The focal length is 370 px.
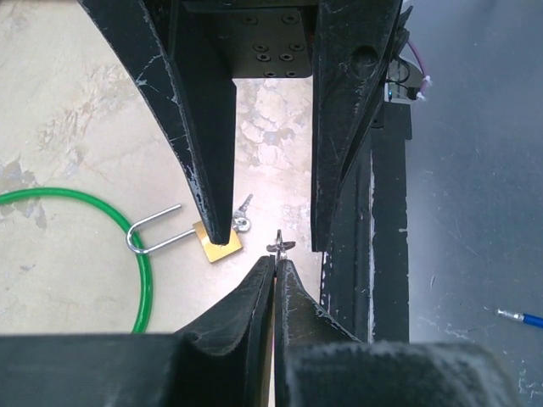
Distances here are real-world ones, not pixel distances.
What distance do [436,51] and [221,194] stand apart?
1.983ft

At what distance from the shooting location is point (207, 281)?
0.463 m

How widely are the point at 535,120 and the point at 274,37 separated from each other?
0.596 metres

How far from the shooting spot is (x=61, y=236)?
1.590 feet

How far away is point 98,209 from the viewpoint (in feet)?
1.635

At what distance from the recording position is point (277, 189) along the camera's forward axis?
51.2cm

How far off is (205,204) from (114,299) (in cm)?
37.3

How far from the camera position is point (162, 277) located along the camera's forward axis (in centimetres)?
46.5

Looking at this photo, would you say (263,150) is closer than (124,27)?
No

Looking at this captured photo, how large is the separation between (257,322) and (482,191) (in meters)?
0.521

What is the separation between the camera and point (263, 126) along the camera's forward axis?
1.810ft

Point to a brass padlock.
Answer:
(219, 247)

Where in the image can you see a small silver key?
(279,245)

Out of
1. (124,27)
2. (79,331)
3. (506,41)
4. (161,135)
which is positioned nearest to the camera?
(124,27)

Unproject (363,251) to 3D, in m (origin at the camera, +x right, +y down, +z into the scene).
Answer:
(0.121, 0.063, 0.473)

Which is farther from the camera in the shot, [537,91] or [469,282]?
[537,91]

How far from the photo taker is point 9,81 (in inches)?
22.79

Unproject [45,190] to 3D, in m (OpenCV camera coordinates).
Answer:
(-0.301, -0.017, 0.503)

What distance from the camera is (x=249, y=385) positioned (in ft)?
0.232
